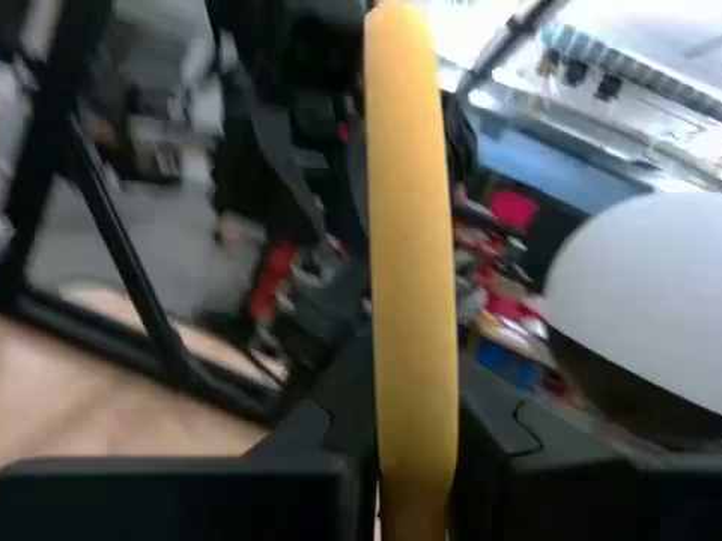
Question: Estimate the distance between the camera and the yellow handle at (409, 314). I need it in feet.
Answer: 0.2 ft.

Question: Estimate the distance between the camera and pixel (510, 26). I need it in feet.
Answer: 9.4 ft.

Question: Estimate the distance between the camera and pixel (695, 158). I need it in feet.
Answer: 13.2 ft.

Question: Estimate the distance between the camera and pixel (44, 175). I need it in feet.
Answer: 1.6 ft.

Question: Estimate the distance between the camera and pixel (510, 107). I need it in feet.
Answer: 14.1 ft.

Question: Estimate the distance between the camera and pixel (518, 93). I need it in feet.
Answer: 14.0 ft.

